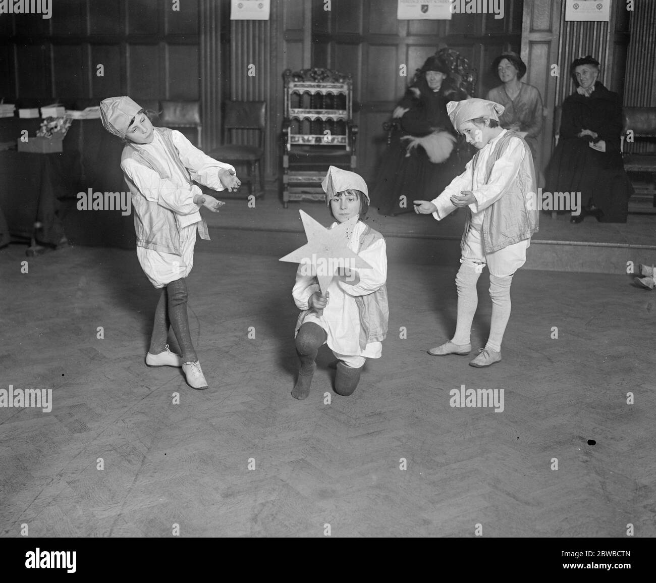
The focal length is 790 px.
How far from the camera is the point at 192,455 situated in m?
2.88

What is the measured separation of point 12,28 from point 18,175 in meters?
2.75

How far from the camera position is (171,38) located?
7.69 meters

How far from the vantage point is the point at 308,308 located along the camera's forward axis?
10.8 ft

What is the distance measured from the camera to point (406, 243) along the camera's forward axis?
19.1 feet

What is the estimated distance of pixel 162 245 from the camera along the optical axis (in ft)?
11.0

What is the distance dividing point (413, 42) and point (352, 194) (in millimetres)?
4701

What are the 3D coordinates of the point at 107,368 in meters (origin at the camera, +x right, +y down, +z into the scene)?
(-1.05, 0.37, 3.76)

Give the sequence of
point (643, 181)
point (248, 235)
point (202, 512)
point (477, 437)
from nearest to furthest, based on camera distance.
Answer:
point (202, 512) → point (477, 437) → point (248, 235) → point (643, 181)

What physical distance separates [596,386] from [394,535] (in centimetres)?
161

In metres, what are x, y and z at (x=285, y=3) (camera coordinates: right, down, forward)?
(-0.39, -2.63, 7.21)

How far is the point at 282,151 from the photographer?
7016 millimetres

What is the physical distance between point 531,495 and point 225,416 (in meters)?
1.27

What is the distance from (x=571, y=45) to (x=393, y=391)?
4583 mm

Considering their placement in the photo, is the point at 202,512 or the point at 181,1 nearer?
the point at 202,512

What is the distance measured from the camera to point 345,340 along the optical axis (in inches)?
129

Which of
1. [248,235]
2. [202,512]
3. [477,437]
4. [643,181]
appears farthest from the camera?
[643,181]

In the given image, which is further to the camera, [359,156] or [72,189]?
[359,156]

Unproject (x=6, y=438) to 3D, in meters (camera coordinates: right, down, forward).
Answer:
(-1.23, 0.56, 3.02)

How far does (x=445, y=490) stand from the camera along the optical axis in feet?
8.62

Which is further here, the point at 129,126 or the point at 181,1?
the point at 181,1

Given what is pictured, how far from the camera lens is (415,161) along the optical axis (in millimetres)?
6461

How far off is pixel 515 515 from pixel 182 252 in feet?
5.87
